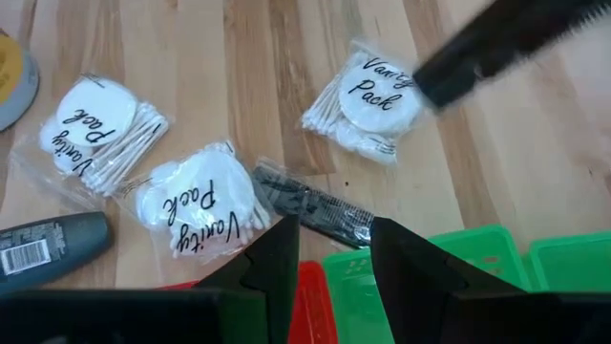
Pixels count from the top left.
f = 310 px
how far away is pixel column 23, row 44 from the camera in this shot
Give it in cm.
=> 28.4 cm
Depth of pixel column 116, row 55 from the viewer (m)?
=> 0.281 m
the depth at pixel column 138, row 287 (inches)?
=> 8.7 in
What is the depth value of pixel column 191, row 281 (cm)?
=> 22.1 cm
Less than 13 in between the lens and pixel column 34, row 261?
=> yes
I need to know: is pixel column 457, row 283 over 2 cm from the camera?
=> yes
